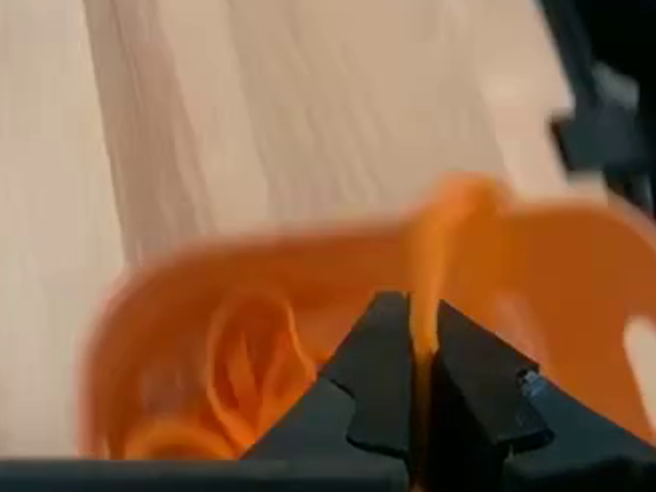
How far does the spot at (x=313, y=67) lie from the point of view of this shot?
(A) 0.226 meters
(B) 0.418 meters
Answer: (A) 0.226 meters
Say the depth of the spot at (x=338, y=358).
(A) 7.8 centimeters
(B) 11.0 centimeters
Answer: (A) 7.8 centimeters
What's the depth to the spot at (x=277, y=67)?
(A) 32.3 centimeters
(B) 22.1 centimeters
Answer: (B) 22.1 centimeters
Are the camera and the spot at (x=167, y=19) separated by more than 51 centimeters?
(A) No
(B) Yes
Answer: (A) No
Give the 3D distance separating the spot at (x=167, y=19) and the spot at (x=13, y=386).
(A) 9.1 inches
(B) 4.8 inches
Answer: (B) 4.8 inches
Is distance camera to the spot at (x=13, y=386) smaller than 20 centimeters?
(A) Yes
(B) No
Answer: (A) Yes
